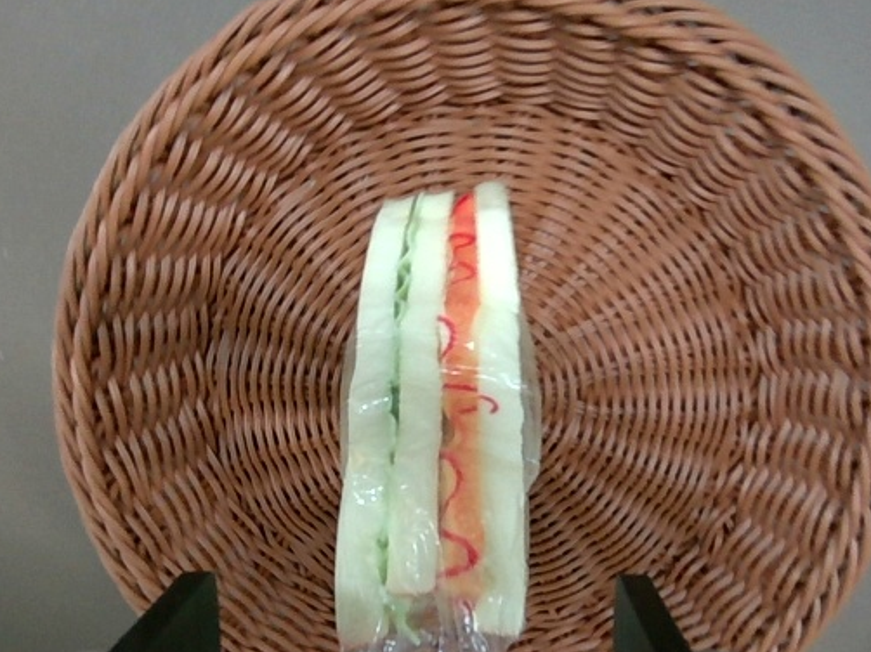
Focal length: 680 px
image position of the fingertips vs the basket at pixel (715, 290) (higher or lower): lower
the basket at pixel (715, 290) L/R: right
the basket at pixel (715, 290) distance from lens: 26.0 centimeters
